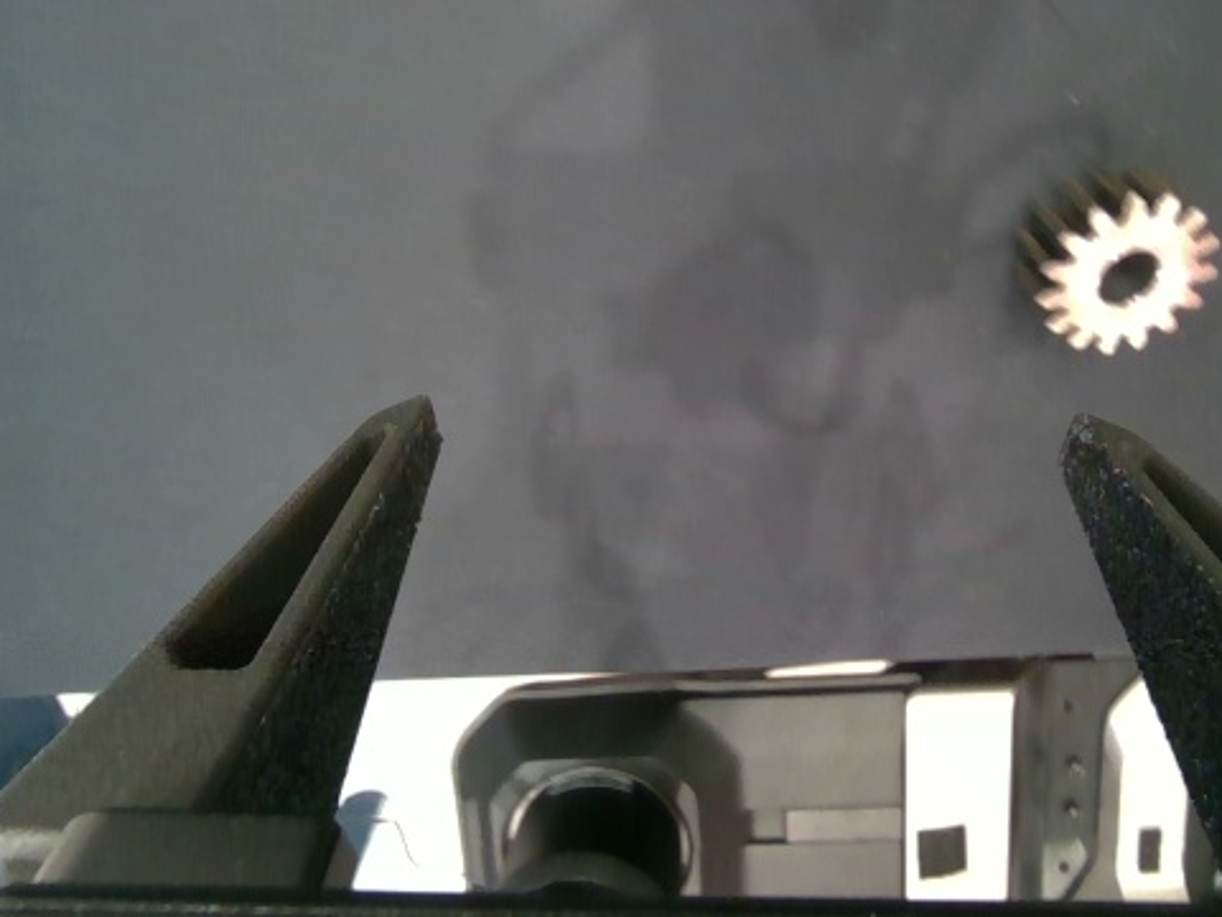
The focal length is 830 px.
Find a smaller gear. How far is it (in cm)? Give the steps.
Pixel: (1121, 245)
Opposite edges: (1080, 186), (1157, 329)
Apparent size = sqrt((1157 - 1080)**2 + (329 - 186)**2) = 162 px
Physical size ~ 4.2 cm
Depth = focal length * physical size / apparent size = 830 * 4.2 / 162 = 21.5 cm
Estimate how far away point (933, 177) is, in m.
0.21
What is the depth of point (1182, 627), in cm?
9.4
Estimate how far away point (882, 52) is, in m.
0.20
